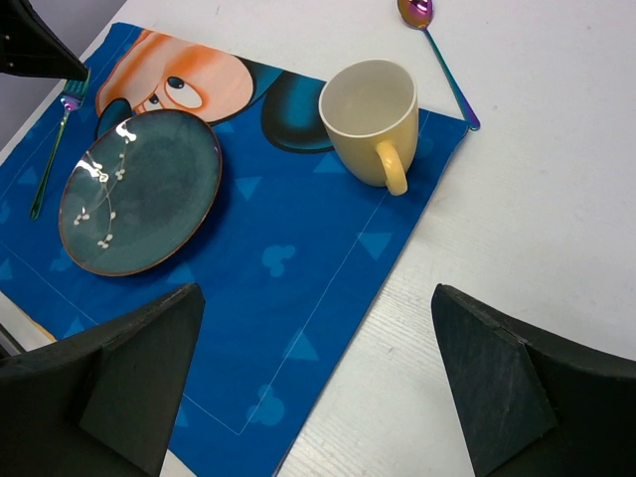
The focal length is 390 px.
Prompt: To push the cup toward the gripper, which side of it should your hand go on, right or left, as seen from the camera? Return JSON.
Response: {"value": "right"}

Prompt: If the cup were removed, would the number of items to the right of the gripper, from the camera's view, go down? Return JSON.
Response: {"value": "yes"}

Prompt: Suppose a half-photo thumbnail must include the plate @ (140, 193). Which half, left or right, should it show? Return JSON.
Response: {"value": "left"}

